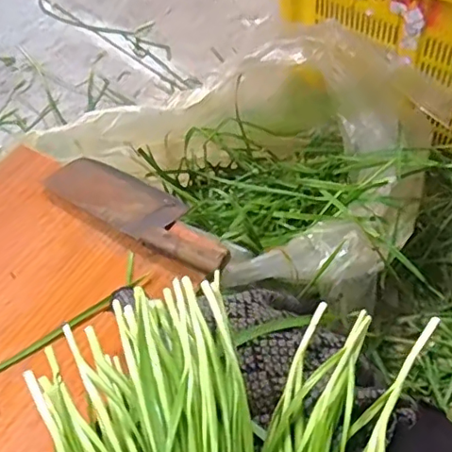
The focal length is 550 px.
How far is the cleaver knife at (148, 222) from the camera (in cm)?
69.8
